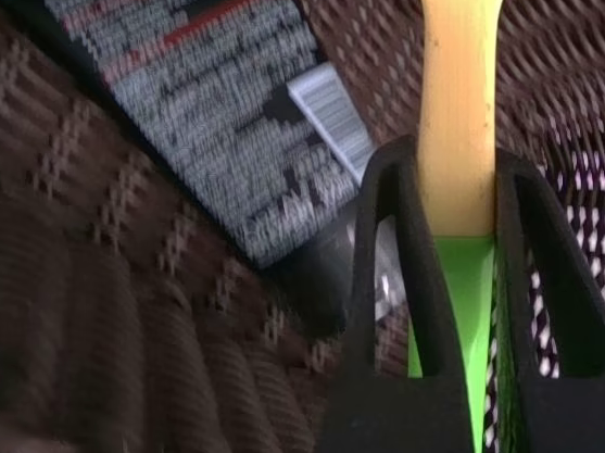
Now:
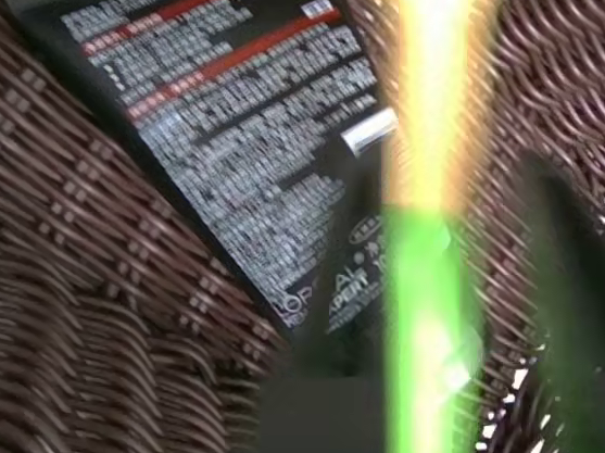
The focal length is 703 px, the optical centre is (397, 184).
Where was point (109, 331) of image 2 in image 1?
[95, 264]
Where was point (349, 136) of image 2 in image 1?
[293, 86]
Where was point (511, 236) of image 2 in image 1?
hidden
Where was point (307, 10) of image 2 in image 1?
out of view
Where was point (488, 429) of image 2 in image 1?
hidden
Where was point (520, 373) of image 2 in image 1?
hidden
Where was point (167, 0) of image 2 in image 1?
out of view
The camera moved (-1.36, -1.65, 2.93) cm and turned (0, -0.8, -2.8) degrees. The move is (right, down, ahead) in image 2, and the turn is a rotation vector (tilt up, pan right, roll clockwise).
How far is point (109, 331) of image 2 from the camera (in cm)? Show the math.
Same point in image 1: (95, 264)
Lens distortion: small
With the camera's turn undone = (95, 264) rotated by (0, 0.8, 2.8) degrees = (103, 249)
Parallax in y = 249 - 331 = -82 px
Pixels from centre = 249 - 184 = 65 px
Depth = (focal length * move down - pixels from centre * move ahead) / parallax = (703 * (-1.65) - 65 * 2.93) / (-82) = (-1159.95 - 190.45) / (-82) = -1350.4 / (-82) = 16.5 cm
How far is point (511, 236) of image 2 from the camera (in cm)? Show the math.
Same point in image 1: hidden, so can't triangulate
Depth by eye ~ 25.0 cm
